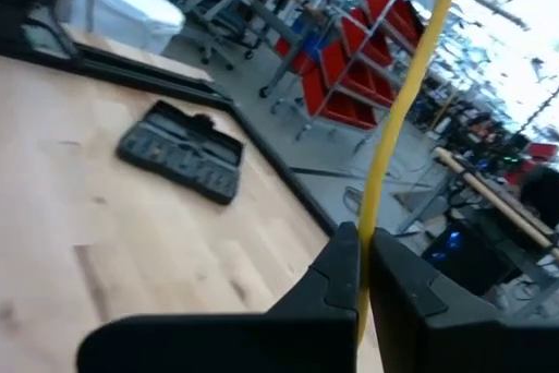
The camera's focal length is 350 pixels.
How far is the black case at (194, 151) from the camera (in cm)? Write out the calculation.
Physical size ≈ 15.1 cm
Endpoints: (135, 124), (238, 171)
Apparent size = √((238 − 135)² + (171 − 124)²) = 113 px
Depth = focal length × physical size ÷ apparent size = 350 × 15.1 ÷ 113 = 46.8 cm
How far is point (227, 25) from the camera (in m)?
3.357
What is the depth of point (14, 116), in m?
0.382
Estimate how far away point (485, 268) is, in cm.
230.3
